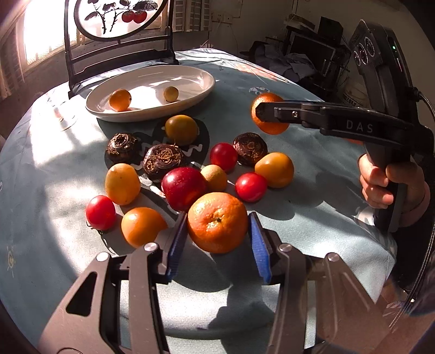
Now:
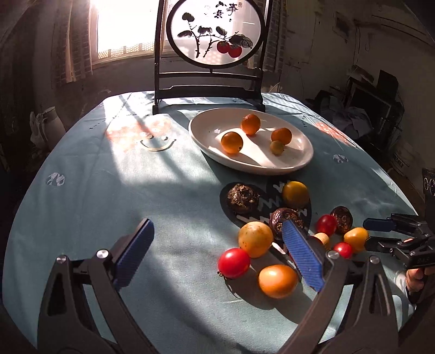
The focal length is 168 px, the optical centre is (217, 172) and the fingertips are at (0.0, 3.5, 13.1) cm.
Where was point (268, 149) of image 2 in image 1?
[163, 96]
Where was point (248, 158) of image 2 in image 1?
[139, 109]
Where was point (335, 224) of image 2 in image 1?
[235, 153]
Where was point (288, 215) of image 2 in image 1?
[160, 151]
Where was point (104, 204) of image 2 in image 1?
[25, 191]
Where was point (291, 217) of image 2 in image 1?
[164, 152]
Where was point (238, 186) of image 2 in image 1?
[115, 136]
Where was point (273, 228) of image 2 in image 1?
[144, 168]
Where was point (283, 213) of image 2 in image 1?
[155, 150]
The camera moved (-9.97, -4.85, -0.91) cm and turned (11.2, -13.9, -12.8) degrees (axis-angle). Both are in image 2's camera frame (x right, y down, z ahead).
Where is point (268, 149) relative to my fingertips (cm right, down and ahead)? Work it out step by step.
Match in image 1: (163, 96)
Lens distortion: too large to triangulate
Depth by eye ≈ 32.8 cm
Right of the camera ≈ 10.4 cm
Down from the camera ≈ -4.8 cm
From the fingertips = (right, down, depth) - fingertips = (10.4, -4.8, 32.8) - (0.0, 3.5, 13.1) = (10.4, -8.3, 19.7) cm
Between the fingers? no
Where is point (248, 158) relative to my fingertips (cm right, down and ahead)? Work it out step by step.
Match in image 1: (139, 109)
Lens distortion: too large to triangulate
Depth by eye ≈ 29.4 cm
Right of the camera = (x - centre x) * depth / focal length = (248 - 217) * 29.4 / 168 = 5.4 cm
Down from the camera = (y - centre y) * depth / focal length = (158 - 172) * 29.4 / 168 = -2.4 cm
From the fingertips = (right, down, depth) - fingertips = (5.4, -2.4, 29.4) - (0.0, 3.5, 13.1) = (5.4, -5.9, 16.3) cm
Between the fingers? no
